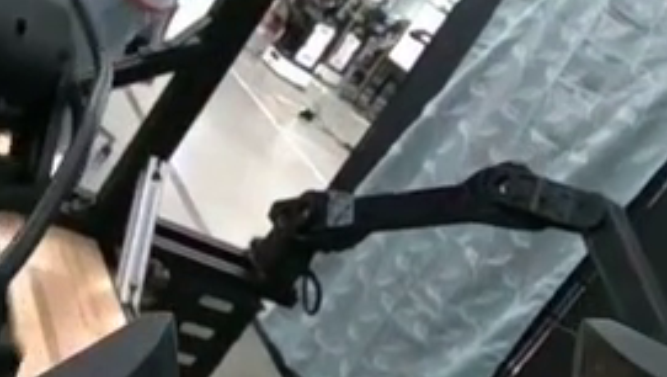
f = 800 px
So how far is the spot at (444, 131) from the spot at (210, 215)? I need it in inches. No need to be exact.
My estimate is 42 inches.

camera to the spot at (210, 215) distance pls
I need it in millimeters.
I'd estimate 3200 millimeters.

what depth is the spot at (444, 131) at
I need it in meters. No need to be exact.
The spot at (444, 131) sits about 2.67 meters away.

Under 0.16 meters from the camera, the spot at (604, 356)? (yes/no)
yes

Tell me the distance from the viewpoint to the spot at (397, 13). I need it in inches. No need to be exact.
It's roughly 180 inches from the lens.

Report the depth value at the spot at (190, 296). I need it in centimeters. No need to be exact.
Close to 91 centimeters.

